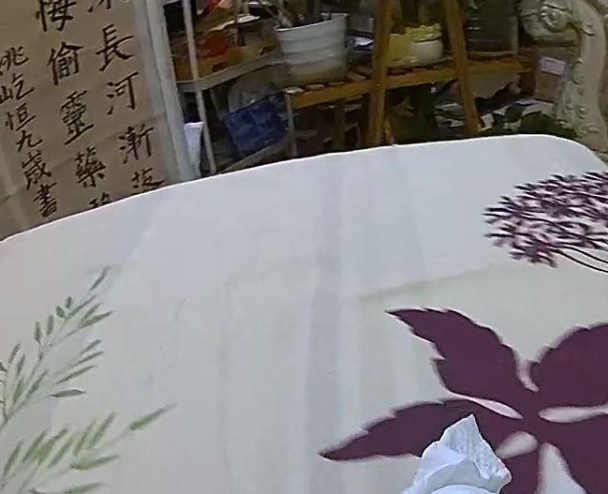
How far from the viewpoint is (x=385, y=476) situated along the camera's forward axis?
0.171m

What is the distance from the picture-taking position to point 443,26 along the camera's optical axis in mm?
1210

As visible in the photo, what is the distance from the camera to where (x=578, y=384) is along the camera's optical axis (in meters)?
0.186

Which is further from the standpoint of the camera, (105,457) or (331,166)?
(331,166)

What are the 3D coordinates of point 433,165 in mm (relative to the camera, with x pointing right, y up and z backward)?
(84, 56, -382)

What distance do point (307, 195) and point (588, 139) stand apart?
1.387 m

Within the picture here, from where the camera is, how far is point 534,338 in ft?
0.697

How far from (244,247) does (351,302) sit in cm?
9.3

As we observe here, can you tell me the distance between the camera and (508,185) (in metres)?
0.338

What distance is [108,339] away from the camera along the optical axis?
27.9 cm

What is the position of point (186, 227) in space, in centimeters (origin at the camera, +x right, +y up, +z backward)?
(-7.6, 1.5, -37.1)

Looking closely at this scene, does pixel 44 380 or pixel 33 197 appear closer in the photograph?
pixel 44 380

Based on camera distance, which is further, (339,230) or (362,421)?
(339,230)

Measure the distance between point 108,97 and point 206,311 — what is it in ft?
2.764

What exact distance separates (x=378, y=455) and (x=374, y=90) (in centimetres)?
111.0

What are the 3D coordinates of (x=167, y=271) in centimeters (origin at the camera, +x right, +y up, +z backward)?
(-7.9, -1.0, -32.5)

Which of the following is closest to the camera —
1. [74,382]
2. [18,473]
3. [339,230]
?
[18,473]

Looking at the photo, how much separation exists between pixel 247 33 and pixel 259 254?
48.88 inches

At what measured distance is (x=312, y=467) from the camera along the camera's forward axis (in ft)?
0.593

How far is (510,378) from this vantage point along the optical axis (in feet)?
0.646

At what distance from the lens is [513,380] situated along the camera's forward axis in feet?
0.641

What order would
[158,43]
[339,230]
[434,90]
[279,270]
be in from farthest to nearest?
[434,90] > [158,43] > [339,230] > [279,270]

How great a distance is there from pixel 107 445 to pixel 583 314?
20.4 centimetres
